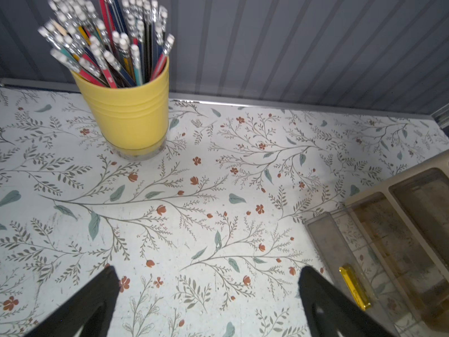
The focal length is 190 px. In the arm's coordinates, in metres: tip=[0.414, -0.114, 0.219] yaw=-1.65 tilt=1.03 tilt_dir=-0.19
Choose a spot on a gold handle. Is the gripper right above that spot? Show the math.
Gold handle: pixel (347, 270)
Where the gripper would land: (181, 285)
Offset right in the image: about 0.219 m
Offset up in the image: about 0.016 m
Image right, in the arm's axes = (cos(yaw), sin(yaw)) = (cos(-1.65), sin(-1.65)) = (-0.079, -0.997)
Image up, in the arm's axes = (-sin(yaw), cos(yaw)) = (0.997, -0.079)
Move = offset right * image right + offset up * image up = 0.219 * (-0.079, -0.997) + 0.016 * (0.997, -0.079) = (-0.001, -0.220) m
New position = tip + move = (0.414, -0.114) + (-0.001, -0.220) = (0.413, -0.334) m
Length of the move = sqrt((-0.001)^2 + (-0.220)^2) = 0.220 m
Lined up (within 0.02 m)? 0.220 >= 0.02, so no
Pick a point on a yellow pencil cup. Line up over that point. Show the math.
Yellow pencil cup: pixel (130, 111)
Where the gripper would land: (181, 285)
Offset right in the image: about -0.082 m
Offset up in the image: about 0.167 m
Image right, in the arm's axes = (cos(yaw), sin(yaw)) = (cos(-1.65), sin(-1.65)) = (-0.079, -0.997)
Image up, in the arm's axes = (-sin(yaw), cos(yaw)) = (0.997, -0.079)
Move = offset right * image right + offset up * image up = -0.082 * (-0.079, -0.997) + 0.167 * (0.997, -0.079) = (0.173, 0.069) m
New position = tip + move = (0.414, -0.114) + (0.173, 0.069) = (0.587, -0.045) m
Length of the move = sqrt(0.173^2 + 0.069^2) = 0.186 m
Lined up before the move (within 0.02 m)? 0.186 >= 0.02, so no
